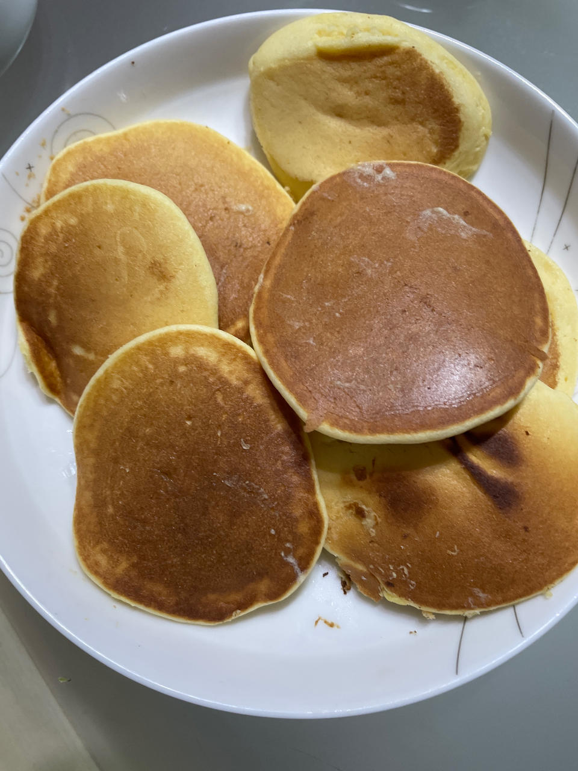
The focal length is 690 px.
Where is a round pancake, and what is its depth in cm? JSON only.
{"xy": [398, 307], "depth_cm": 23.9}
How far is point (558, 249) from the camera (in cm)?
28.3
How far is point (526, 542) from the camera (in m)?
0.250
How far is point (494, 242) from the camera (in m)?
0.248
